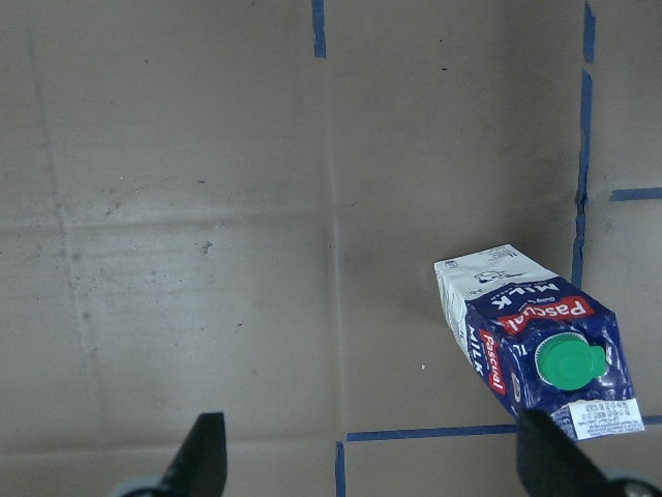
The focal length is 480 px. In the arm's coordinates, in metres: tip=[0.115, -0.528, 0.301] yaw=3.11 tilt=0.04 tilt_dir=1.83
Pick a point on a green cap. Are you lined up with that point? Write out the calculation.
Green cap: at (569, 362)
Where the gripper would land: (343, 262)
Gap right in the image ≈ 0.125 m
Gap up in the image ≈ -0.027 m
Image right, in the arm's axes = (cos(yaw), sin(yaw)) = (cos(3.11), sin(3.11)) = (-1.000, 0.032)
Image up, in the arm's axes = (-sin(yaw), cos(yaw)) = (-0.032, -1.000)
Move = gap right * image right + gap up * image up = 0.125 * (-1.000, 0.032) + (-0.027) * (-0.032, -1.000) = (-0.124, 0.031) m
New position = tip + move = (0.115, -0.528) + (-0.124, 0.031) = (-0.009, -0.497) m
Length of the move = sqrt((-0.124)^2 + 0.031^2) = 0.128 m
Lined up (within 0.02 m)? 0.128 >= 0.02, so no
